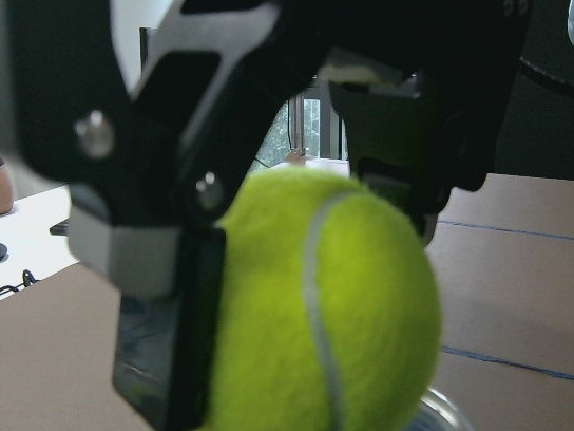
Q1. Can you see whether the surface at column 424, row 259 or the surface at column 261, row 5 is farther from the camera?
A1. surface at column 424, row 259

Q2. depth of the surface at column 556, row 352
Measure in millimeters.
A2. 526

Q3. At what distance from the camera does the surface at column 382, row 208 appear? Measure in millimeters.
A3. 104

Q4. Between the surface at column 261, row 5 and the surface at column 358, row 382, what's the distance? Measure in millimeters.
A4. 70

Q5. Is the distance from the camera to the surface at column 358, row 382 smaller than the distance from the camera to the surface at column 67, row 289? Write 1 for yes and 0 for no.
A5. 1

